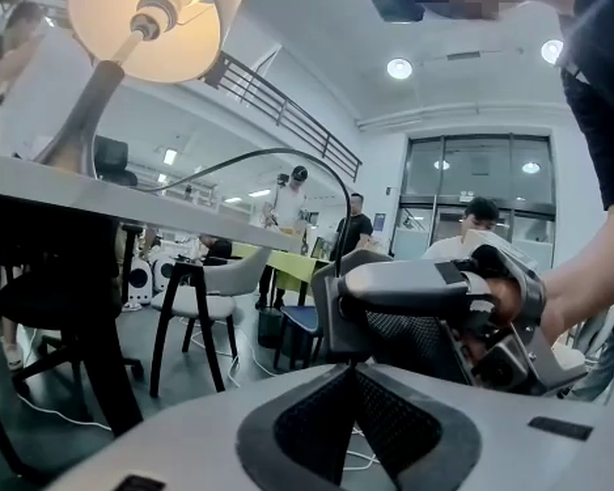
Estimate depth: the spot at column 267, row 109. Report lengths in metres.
It's 3.37 m away.
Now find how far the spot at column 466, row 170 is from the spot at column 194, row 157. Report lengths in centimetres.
roughly 587 cm
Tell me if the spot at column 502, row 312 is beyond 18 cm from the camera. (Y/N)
N
